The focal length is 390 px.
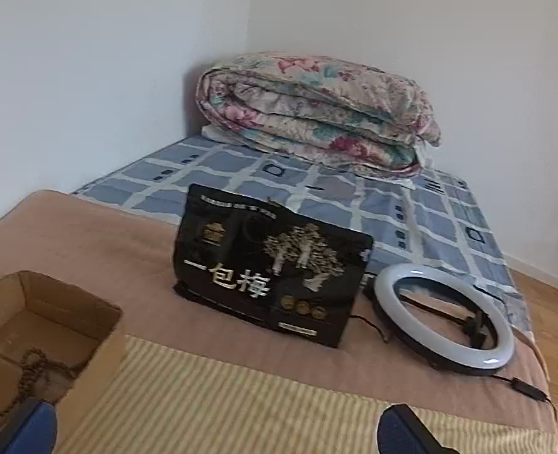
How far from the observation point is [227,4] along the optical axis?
1289 millimetres

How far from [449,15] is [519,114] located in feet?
1.59

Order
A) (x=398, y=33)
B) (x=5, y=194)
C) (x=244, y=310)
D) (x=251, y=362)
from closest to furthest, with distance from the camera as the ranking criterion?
(x=251, y=362)
(x=244, y=310)
(x=5, y=194)
(x=398, y=33)

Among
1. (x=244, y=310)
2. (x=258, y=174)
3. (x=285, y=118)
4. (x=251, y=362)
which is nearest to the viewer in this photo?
(x=251, y=362)

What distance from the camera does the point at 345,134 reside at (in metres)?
1.16

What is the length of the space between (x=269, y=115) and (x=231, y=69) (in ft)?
0.60

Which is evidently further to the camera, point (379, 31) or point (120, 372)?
point (379, 31)

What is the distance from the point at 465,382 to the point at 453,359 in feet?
0.14

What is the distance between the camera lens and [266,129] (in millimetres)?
1183

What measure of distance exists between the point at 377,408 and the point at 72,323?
1.204 feet

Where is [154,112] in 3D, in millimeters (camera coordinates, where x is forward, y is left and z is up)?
(1047, 345, 340)

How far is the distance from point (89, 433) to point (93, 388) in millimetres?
45

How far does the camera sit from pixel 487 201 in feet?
5.11

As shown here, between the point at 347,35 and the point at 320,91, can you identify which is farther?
the point at 347,35

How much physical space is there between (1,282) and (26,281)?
3.2cm

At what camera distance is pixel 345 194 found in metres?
1.01

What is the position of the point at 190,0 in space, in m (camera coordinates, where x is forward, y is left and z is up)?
(1.035, 0.237, 0.709)

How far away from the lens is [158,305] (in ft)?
1.58

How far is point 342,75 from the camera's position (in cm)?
107.9

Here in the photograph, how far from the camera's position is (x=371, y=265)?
2.280 ft

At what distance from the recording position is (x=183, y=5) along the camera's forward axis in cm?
100.8

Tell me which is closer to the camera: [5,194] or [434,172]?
[5,194]

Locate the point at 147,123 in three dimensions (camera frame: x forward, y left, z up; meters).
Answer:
(1.030, 0.358, 0.302)
